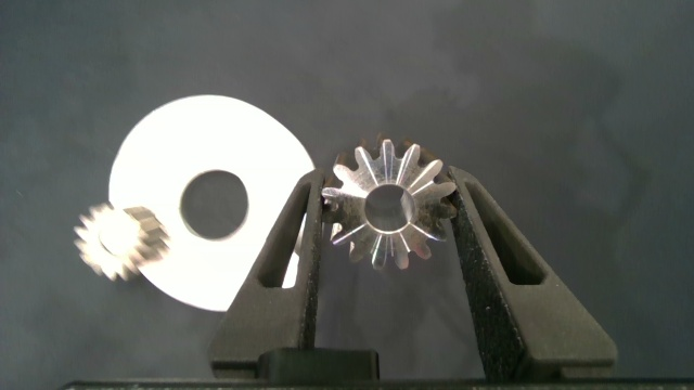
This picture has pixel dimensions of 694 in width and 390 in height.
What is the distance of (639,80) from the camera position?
0.726 feet

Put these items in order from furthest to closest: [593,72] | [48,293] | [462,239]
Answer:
[48,293]
[593,72]
[462,239]

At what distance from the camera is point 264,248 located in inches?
3.39

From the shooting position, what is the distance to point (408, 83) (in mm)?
226

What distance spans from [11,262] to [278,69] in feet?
0.763

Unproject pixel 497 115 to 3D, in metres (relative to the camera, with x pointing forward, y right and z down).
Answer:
(0.226, 0.094, -0.052)

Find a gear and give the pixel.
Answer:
[385, 206]

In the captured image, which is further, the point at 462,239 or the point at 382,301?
the point at 382,301

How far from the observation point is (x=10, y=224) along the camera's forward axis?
24.5cm

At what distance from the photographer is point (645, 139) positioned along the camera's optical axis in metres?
0.224

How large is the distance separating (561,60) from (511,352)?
0.218 m

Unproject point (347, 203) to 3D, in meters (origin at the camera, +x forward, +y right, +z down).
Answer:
(0.106, -0.001, 0.002)

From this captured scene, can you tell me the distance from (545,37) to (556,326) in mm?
215

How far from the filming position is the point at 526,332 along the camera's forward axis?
6.6 centimetres

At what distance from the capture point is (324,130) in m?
0.230

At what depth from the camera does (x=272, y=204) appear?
0.230m

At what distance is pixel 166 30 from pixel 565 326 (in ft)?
0.871
